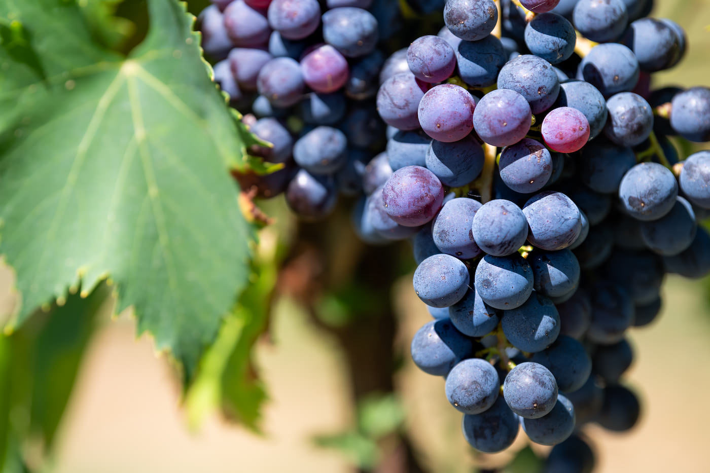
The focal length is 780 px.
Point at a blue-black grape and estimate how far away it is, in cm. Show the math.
Location: (610, 313)
Edge pixels: (605, 343), (614, 284)
Span in pixels = √((614 − 605)² + (343 − 284)²) = 60 px
Physical span ≈ 1.4 cm
Depth = focal length × physical span ÷ span in pixels = 780 × 1.4 ÷ 60 = 18.2 cm
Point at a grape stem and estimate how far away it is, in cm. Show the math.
Location: (486, 174)
Edge pixels: (481, 203), (491, 145)
Span in pixels = √((491 − 481)² + (203 − 145)²) = 59 px
Physical span ≈ 1.3 cm
Depth = focal length × physical span ÷ span in pixels = 780 × 1.3 ÷ 59 = 17.2 cm
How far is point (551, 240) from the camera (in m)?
0.16
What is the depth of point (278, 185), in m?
0.20
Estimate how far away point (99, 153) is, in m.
0.19
